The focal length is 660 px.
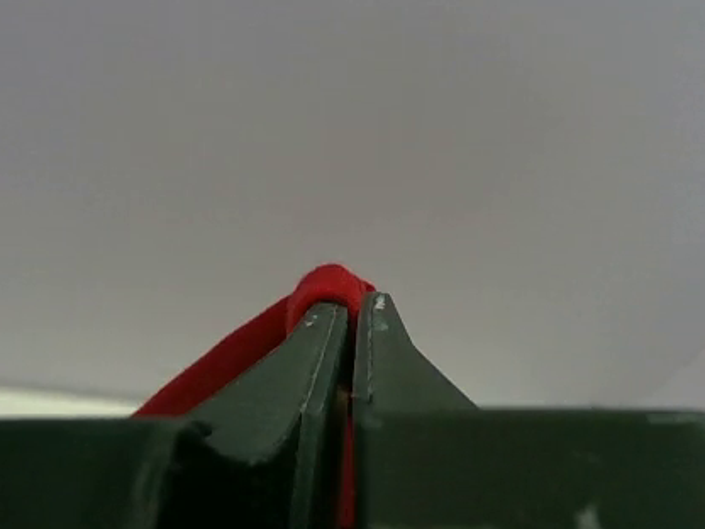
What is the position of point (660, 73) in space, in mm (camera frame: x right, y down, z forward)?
(285, -177, 585)

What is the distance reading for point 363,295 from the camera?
0.449 ft

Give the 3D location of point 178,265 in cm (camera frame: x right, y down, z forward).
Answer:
(-17.1, -0.1, 65.1)

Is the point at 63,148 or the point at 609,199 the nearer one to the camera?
the point at 63,148

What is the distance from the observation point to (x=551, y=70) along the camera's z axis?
0.561 metres

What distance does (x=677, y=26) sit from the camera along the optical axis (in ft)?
1.813

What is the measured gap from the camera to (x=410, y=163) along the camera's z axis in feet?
1.999

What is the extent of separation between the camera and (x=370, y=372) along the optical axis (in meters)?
0.095

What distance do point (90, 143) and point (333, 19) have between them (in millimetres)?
222

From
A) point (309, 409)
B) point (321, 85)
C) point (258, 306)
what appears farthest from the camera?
point (258, 306)

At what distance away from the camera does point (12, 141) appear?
0.525 meters

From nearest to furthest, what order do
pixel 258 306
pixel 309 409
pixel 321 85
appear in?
pixel 309 409 < pixel 321 85 < pixel 258 306

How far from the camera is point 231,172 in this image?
0.581 m

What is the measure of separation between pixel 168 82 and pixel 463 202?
0.306 m

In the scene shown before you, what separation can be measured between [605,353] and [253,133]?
612mm

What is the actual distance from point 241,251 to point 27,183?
19.8 centimetres

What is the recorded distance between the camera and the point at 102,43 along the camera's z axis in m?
0.478

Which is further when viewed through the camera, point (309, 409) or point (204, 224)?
point (204, 224)

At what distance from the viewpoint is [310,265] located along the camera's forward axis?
683 mm

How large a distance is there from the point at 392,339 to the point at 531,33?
490 millimetres

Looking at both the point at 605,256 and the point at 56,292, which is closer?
the point at 56,292

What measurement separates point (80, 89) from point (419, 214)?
0.328m

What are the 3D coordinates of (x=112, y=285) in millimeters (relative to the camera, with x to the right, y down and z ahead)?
(-236, 19, 655)
